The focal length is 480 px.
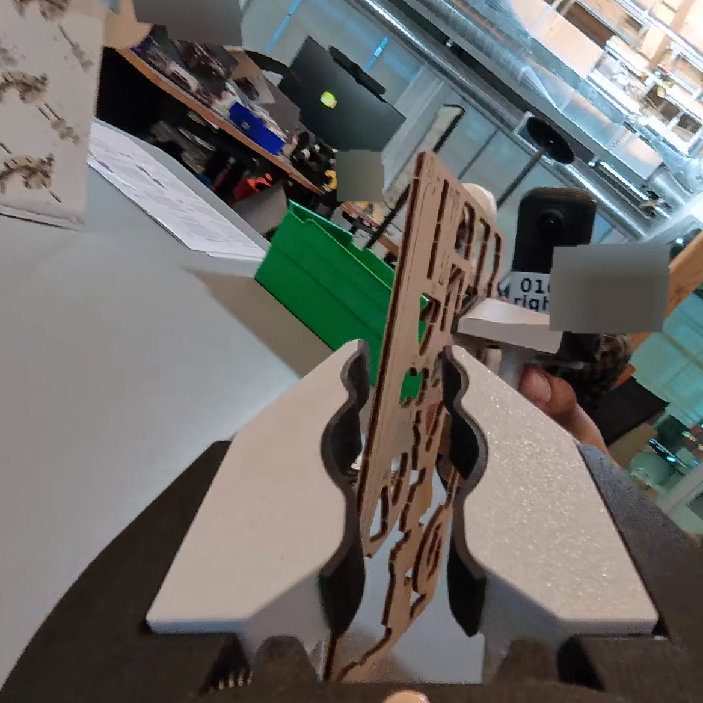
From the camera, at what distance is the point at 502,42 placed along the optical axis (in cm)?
498.2

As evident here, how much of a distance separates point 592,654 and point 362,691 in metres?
0.029

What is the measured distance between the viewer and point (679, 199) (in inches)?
179.75

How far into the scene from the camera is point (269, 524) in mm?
77

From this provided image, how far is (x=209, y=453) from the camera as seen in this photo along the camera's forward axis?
0.308ft

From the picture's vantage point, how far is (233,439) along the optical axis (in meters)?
0.098

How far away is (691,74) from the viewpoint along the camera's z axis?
401.8 cm

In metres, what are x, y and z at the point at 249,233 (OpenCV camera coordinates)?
(-0.150, -0.175, 0.805)

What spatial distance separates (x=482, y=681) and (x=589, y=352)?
19.4 centimetres

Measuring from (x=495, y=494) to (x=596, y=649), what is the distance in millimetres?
28

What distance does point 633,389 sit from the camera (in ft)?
7.322

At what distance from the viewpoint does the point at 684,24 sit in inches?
142.71

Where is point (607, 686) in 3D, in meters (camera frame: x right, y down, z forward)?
(0.030, 0.040, 0.050)

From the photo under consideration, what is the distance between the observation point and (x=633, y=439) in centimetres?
362.7

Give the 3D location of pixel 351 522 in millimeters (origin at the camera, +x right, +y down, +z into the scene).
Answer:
(0, 28, 76)
